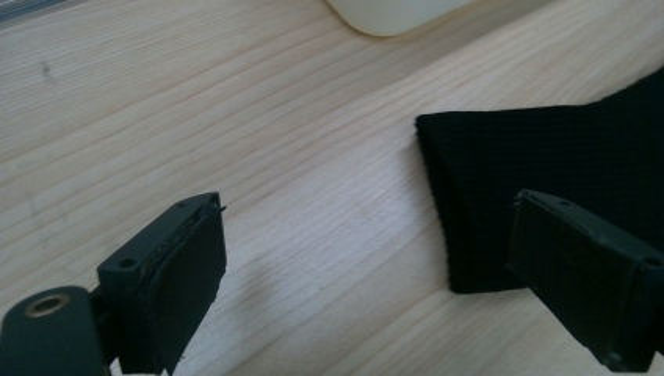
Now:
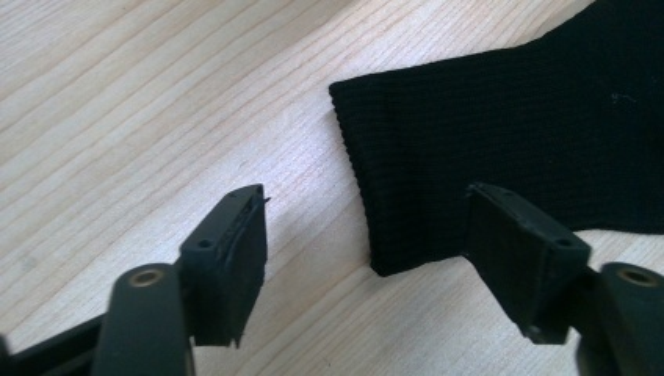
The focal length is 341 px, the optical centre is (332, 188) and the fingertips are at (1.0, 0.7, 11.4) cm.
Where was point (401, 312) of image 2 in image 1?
[481, 344]
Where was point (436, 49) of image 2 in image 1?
[502, 104]
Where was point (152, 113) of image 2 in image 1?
[250, 130]
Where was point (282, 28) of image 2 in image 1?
[368, 77]
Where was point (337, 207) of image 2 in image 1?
[414, 230]
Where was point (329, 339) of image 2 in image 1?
[403, 365]
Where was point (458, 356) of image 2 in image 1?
out of view
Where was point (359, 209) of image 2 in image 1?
[437, 232]
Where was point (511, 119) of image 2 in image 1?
[582, 164]
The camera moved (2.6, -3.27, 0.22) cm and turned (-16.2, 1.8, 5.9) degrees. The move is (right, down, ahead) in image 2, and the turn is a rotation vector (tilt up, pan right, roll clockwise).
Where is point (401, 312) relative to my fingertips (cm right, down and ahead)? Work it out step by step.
Match in image 1: (481, 344)
Lens distortion: small
With the camera's turn undone = (481, 344) rotated by (16.2, -1.8, -5.9) degrees = (467, 223)
Disparity in y = 223 − 312 = -89 px
Pixels from centre = 223 − 188 = 35 px
Depth = (focal length × move down − pixels from centre × move ahead) / disparity = (341 × (-3.27) − 35 × 0.22) / (-89) = (-1115.07 − 7.7) / (-89) = -1122.77 / (-89) = 12.6 cm
Right of the camera = (x − centre x) × depth / focal length = (401 − 332) × 12.6 / 341 = 2.5 cm
Down from the camera = (y − centre y) × depth / focal length = (312 − 188) × 12.6 / 341 = 4.6 cm
From the fingertips = (right, down, depth) − fingertips = (2.5, 4.6, 12.6) − (1.0, 0.7, 11.4) = (1.5, 3.9, 1.2) cm
Is that point where the fingertips would close? no
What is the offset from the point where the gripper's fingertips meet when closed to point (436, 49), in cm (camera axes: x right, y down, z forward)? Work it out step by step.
Match in image 1: (502, 104)
Lens distortion: small
With the camera's turn undone = (502, 104) rotated by (16.2, -1.8, -5.9) degrees = (494, -26)
Disparity in y = -26 − 49 = -75 px
Pixels from centre = -26 − 188 = -214 px
Depth = (focal length × move down − pixels from centre × move ahead) / disparity = (341 × (-3.27) − (-214) × 0.22) / (-75) = (-1115.07 − (-47.08)) / (-75) = -1067.99 / (-75) = 14.2 cm
Right of the camera = (x − centre x) × depth / focal length = (436 − 332) × 14.2 / 341 = 4.3 cm
Down from the camera = (y − centre y) × depth / focal length = (49 − 188) × 14.2 / 341 = -5.8 cm
From the fingertips = (right, down, depth) − fingertips = (4.3, -5.8, 14.2) − (1.0, 0.7, 11.4) = (3.3, -6.5, 2.8) cm
Is that point where the fingertips would close? no
